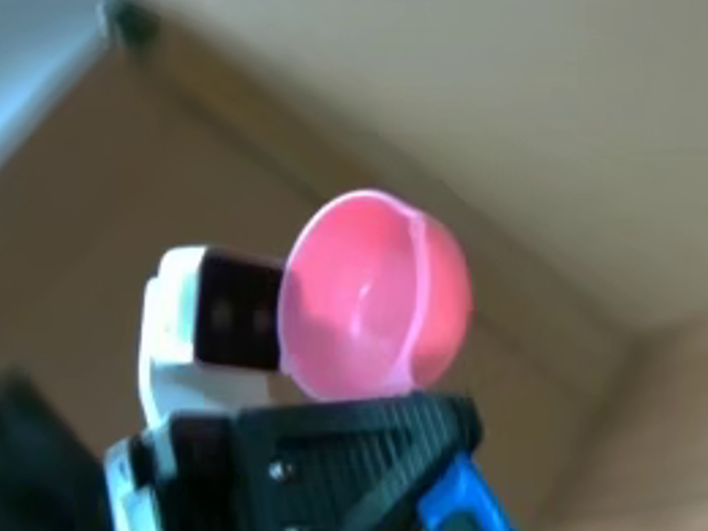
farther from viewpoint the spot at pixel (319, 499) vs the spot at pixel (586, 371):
The spot at pixel (586, 371)
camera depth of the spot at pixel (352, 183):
1088 millimeters
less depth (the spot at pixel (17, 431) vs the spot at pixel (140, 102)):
The spot at pixel (17, 431)
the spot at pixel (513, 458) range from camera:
1041 millimeters
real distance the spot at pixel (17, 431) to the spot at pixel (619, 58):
579 millimeters
